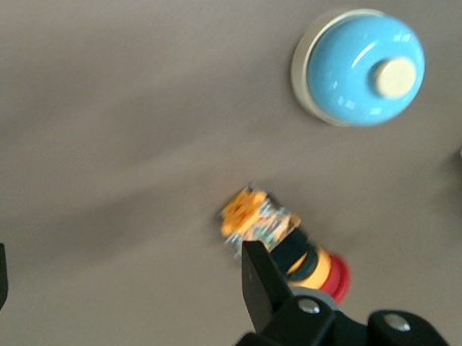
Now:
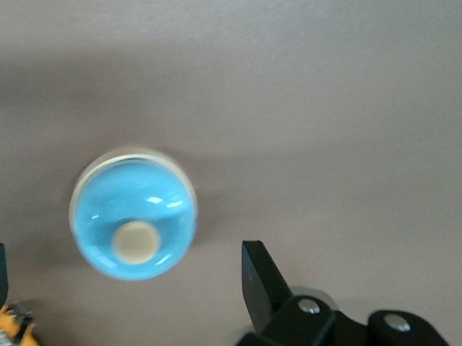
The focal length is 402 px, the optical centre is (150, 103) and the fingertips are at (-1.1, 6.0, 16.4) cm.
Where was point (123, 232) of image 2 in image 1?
[383, 74]
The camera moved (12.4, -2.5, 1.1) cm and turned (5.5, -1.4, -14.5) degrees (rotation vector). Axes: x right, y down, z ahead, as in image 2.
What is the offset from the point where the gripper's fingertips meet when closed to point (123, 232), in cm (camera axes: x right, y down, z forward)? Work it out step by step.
In image 1: (383, 74)
Lens distortion: small
With the camera's turn undone = (383, 74) rotated by (-5.5, 1.4, 14.5) degrees = (392, 174)
Disparity in x = 392 - 123 = 269 px
Pixels from centre = 392 - 150 = 242 px
Depth = (focal length · move right - pixels from centre · move ahead) / disparity = (402 · 12.4 - 242 · 1.1) / 269 = (4984.8 - 266.2) / 269 = 4718.6 / 269 = 17.5 cm
Right of the camera = (x - centre x) · depth / focal length = (123 - 150) · 17.5 / 402 = -1.2 cm
Down from the camera = (y - centre y) · depth / focal length = (232 - 103) · 17.5 / 402 = 5.6 cm
From the fingertips = (right, down, depth) - fingertips = (-1.2, 5.6, 17.5) - (-1.1, 6.0, 16.4) = (-0.1, -0.4, 1.1) cm
Is that point where the fingertips would close? maybe
